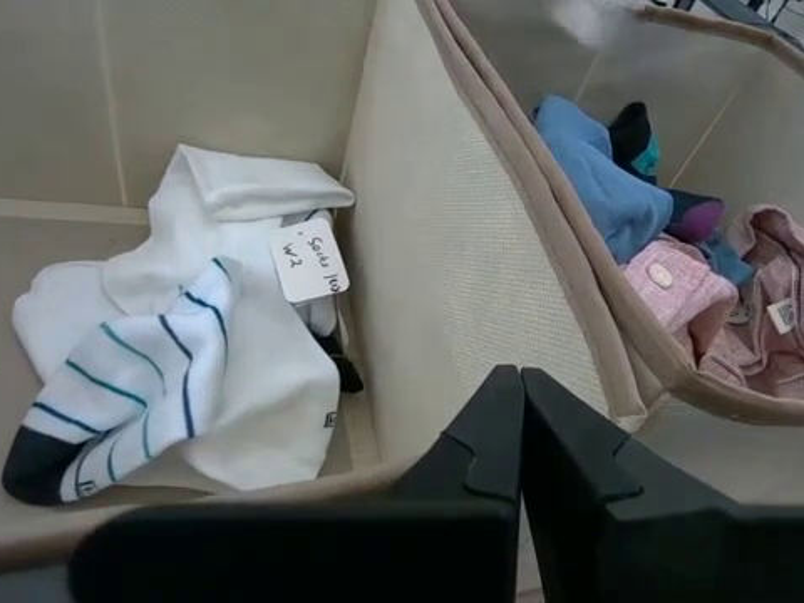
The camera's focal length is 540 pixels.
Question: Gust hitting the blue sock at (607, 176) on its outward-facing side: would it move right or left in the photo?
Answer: left

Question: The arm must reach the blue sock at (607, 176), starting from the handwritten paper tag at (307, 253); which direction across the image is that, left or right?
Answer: right

